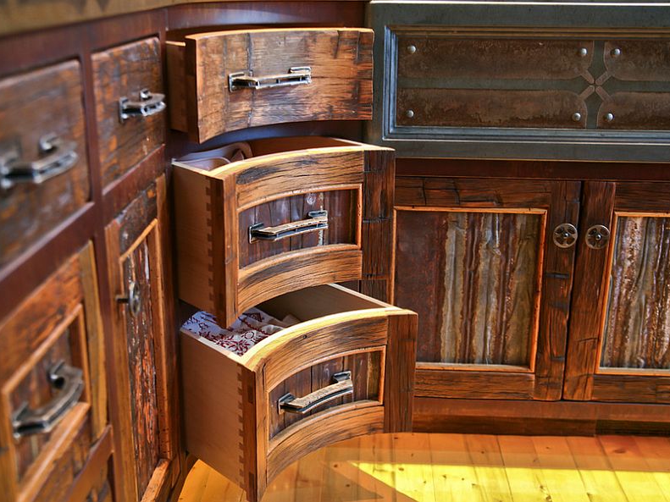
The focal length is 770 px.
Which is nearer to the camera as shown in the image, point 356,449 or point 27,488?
point 27,488

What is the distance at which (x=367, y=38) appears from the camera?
137 centimetres

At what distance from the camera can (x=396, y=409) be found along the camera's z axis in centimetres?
138

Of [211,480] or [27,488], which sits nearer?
[27,488]

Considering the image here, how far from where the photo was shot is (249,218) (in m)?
1.21

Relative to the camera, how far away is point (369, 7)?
1441mm

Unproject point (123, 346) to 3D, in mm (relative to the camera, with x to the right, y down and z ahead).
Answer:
(-265, 120, 966)

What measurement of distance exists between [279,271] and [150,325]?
25cm

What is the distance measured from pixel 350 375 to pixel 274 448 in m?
0.19

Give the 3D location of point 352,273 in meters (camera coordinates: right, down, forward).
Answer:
(0.03, 0.04, 1.40)

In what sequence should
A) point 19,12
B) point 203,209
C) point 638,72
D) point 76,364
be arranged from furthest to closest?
point 638,72
point 203,209
point 76,364
point 19,12

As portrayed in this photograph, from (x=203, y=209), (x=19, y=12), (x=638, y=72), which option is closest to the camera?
(x=19, y=12)

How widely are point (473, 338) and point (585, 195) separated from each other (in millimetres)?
378

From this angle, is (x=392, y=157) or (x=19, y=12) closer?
(x=19, y=12)

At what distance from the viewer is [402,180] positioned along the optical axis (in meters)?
1.55

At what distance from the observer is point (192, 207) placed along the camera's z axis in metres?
1.17

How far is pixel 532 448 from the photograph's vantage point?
1.74 meters

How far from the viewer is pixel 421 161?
1.53m

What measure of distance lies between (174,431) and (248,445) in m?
0.15

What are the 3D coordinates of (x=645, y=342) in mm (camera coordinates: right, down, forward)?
(660, 194, 1624)

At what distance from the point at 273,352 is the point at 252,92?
418mm

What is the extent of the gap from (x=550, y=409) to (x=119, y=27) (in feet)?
3.96

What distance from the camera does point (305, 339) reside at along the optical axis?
1.24 m
